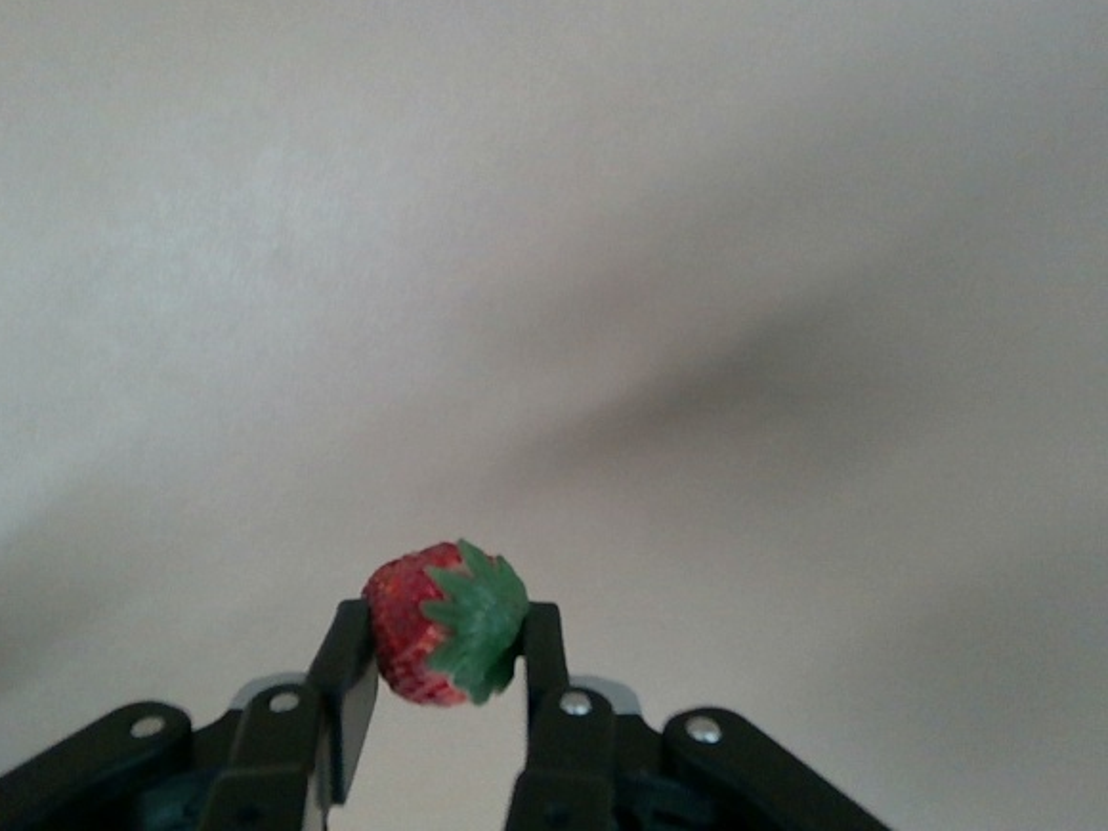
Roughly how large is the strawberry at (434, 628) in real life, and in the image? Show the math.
Real size ≈ 3.1 cm
Opposite edges: (374, 642), (527, 608)
Size in pixels = √((527 - 374)² + (642 - 608)²) = 157 px
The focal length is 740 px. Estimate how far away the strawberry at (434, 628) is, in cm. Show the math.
Depth = focal length × real size / size in pixels = 740 × 3.1 / 157 = 14.6 cm
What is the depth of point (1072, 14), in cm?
28.8
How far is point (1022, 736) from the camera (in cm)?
35.0
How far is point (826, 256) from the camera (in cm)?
30.7
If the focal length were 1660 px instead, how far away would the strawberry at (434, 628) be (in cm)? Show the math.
Depth = focal length × real size / size in pixels = 1660 × 3.1 / 157 = 32.8 cm
